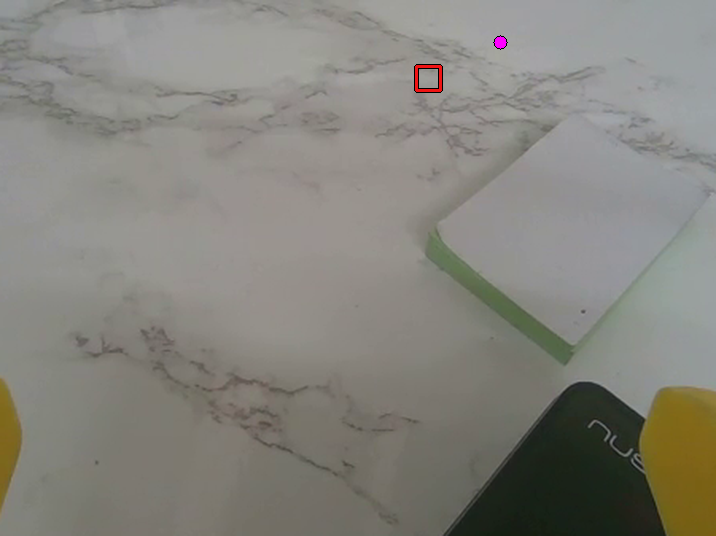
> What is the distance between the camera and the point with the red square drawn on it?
About 23.6 cm.
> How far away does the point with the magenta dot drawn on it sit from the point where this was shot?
About 25.1 cm.
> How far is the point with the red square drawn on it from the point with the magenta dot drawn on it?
About 3.9 cm.
